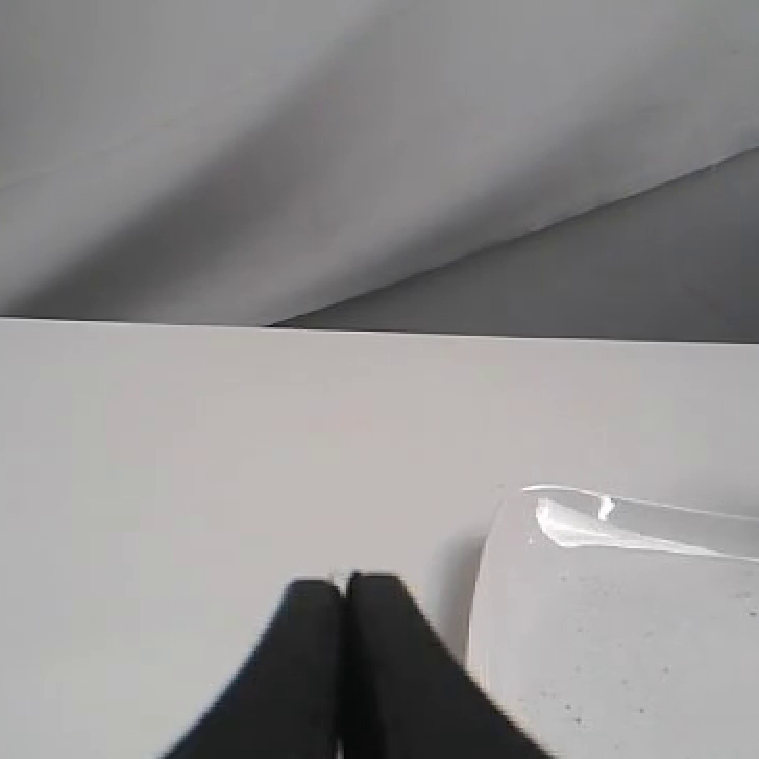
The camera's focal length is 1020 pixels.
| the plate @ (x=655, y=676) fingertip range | 0.283m. |
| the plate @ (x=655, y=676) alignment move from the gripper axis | Right by 0.114m and down by 0.145m. |
